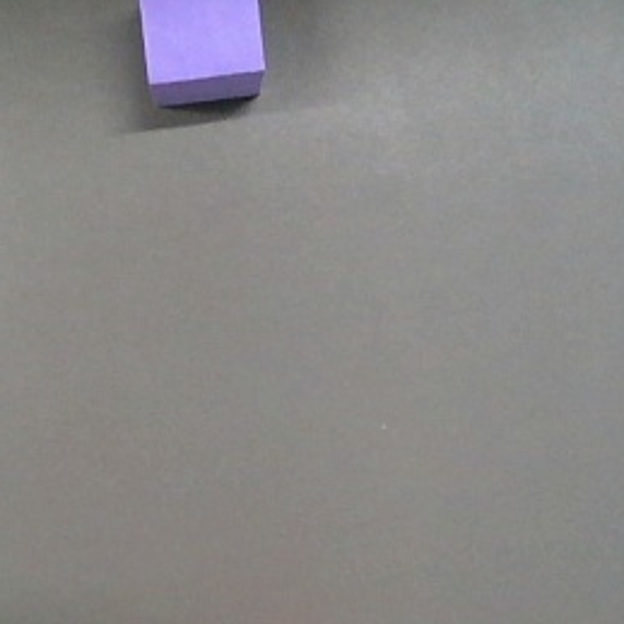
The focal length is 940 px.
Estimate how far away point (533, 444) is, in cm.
56.0
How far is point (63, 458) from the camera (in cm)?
57.1
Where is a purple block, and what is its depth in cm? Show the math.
Pixel: (201, 30)
Edges: (143, 36), (257, 23)
Apparent span = √((257 - 143)² + (36 - 23)²) = 115 px
Physical span ≈ 5.9 cm
Depth = focal length · physical span / apparent span = 940 · 5.9 / 115 = 48.2 cm
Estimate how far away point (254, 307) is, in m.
0.555
